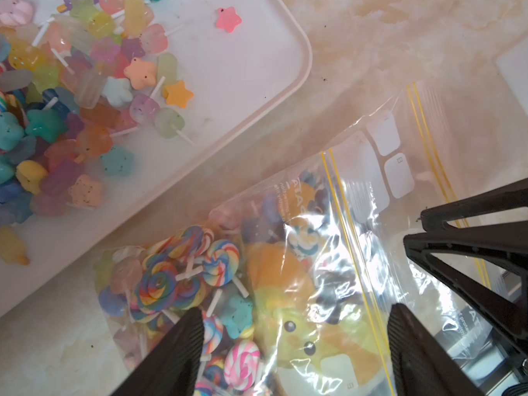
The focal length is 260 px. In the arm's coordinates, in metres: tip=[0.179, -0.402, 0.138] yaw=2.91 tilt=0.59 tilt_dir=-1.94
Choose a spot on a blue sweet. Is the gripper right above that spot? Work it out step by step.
Blue sweet: at (3, 133)
Where the gripper would land: (282, 268)
Offset right in the picture ≈ -0.190 m
Offset up in the picture ≈ 0.084 m
Picture right, in the arm's axes = (cos(yaw), sin(yaw)) = (cos(2.91), sin(2.91)) = (-0.973, 0.230)
Picture up, in the arm's axes = (-sin(yaw), cos(yaw)) = (-0.230, -0.973)
Move = offset right × picture right + offset up × picture up = -0.190 × (-0.973, 0.230) + 0.084 × (-0.230, -0.973) = (0.166, -0.125) m
Goal = tip + move = (0.179, -0.402) + (0.166, -0.125) = (0.345, -0.527) m
Distance to move = √(0.166² + (-0.125)²) = 0.208 m
Lined up (within 0.02 m)? 0.208 ≥ 0.02, so no
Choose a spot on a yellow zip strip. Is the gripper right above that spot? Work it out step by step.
Yellow zip strip: at (337, 208)
Where the gripper would land: (282, 268)
Offset right in the picture ≈ 0.036 m
Offset up in the picture ≈ 0.035 m
Picture right, in the arm's axes = (cos(yaw), sin(yaw)) = (cos(2.91), sin(2.91)) = (-0.973, 0.230)
Picture up, in the arm's axes = (-sin(yaw), cos(yaw)) = (-0.230, -0.973)
Move = offset right × picture right + offset up × picture up = 0.036 × (-0.973, 0.230) + 0.035 × (-0.230, -0.973) = (-0.043, -0.026) m
Goal = tip + move = (0.179, -0.402) + (-0.043, -0.026) = (0.136, -0.428) m
Distance to move = √((-0.043)² + (-0.026)²) = 0.050 m
Lined up (within 0.02 m)? 0.050 ≥ 0.02, so no
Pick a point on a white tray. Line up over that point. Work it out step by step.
White tray: at (244, 69)
Where the gripper would land: (282, 268)
Offset right in the picture ≈ -0.030 m
Offset up in the picture ≈ 0.146 m
Picture right, in the arm's axes = (cos(yaw), sin(yaw)) = (cos(2.91), sin(2.91)) = (-0.973, 0.230)
Picture up, in the arm's axes = (-sin(yaw), cos(yaw)) = (-0.230, -0.973)
Move = offset right × picture right + offset up × picture up = -0.030 × (-0.973, 0.230) + 0.146 × (-0.230, -0.973) = (-0.004, -0.149) m
Goal = tip + move = (0.179, -0.402) + (-0.004, -0.149) = (0.175, -0.551) m
Distance to move = √((-0.004)² + (-0.149)²) = 0.149 m
Already lined up (within 0.02 m)? 0.149 ≥ 0.02, so no
